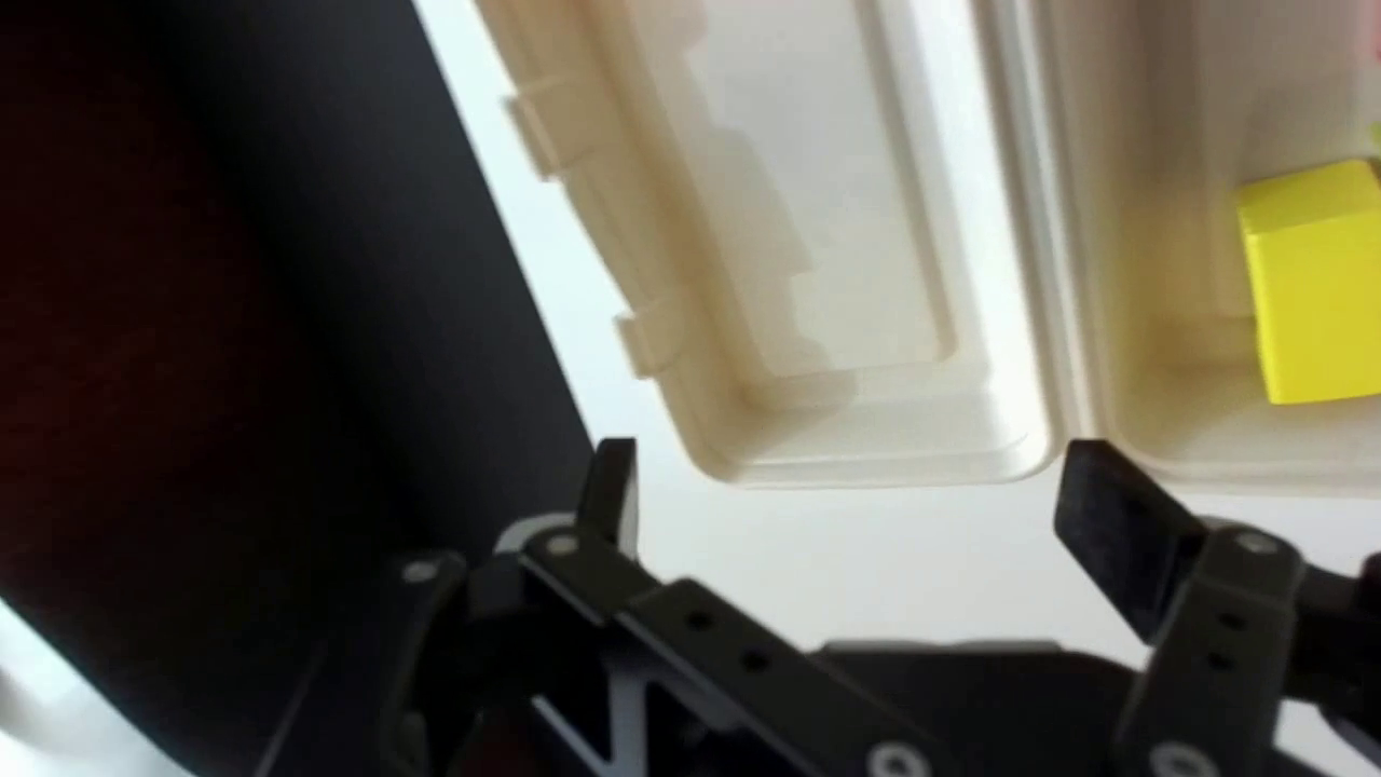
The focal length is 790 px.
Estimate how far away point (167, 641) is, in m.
0.755
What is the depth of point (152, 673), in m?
0.750
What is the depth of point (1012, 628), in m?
0.386
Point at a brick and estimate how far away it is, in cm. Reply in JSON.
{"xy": [1318, 291], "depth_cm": 20.6}
